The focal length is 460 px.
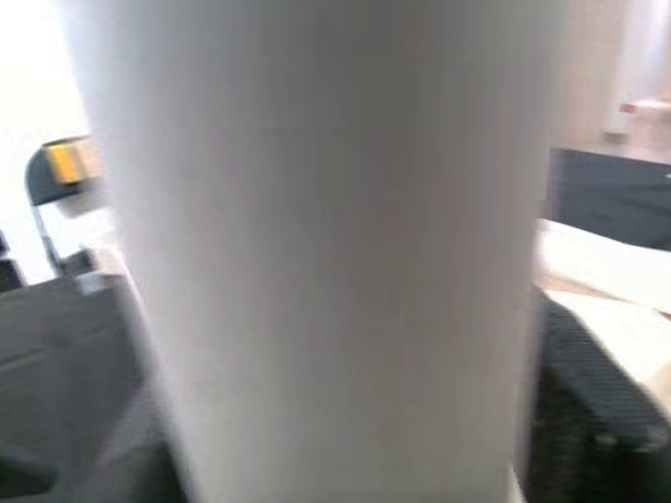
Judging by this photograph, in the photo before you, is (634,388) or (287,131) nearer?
(287,131)

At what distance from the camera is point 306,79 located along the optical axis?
1.52 inches

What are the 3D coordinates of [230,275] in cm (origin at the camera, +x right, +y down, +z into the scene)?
(-1.1, 0.3, 4.8)

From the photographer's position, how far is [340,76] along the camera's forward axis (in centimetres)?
3.8

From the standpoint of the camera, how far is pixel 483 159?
4.2 centimetres

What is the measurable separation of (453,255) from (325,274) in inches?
0.51

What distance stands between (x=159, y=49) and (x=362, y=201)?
2.2 centimetres

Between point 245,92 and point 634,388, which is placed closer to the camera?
point 245,92

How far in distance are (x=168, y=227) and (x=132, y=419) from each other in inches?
1.36

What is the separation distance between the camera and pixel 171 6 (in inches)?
1.48

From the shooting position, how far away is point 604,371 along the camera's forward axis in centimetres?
6.3

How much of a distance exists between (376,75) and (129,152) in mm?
25

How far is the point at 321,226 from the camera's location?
1.74 inches

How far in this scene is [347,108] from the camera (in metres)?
0.039

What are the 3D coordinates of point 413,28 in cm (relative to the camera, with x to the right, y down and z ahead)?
(0.6, -1.8, 3.7)

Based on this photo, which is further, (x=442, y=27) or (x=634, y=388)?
(x=634, y=388)

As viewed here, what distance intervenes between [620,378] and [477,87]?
0.155ft

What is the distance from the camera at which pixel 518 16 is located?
1.52 inches

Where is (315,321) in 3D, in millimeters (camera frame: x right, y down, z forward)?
(-2, 7, 49)

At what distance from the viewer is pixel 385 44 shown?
37mm

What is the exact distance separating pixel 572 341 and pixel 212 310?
5.2 cm
